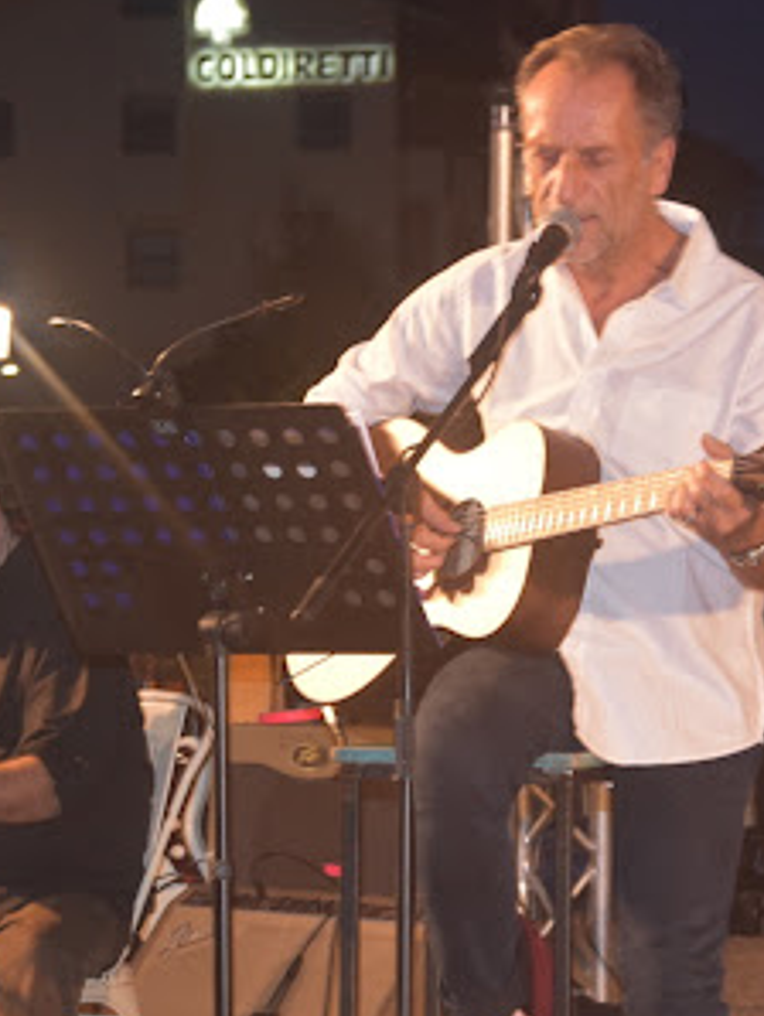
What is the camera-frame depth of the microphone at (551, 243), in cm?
421.1
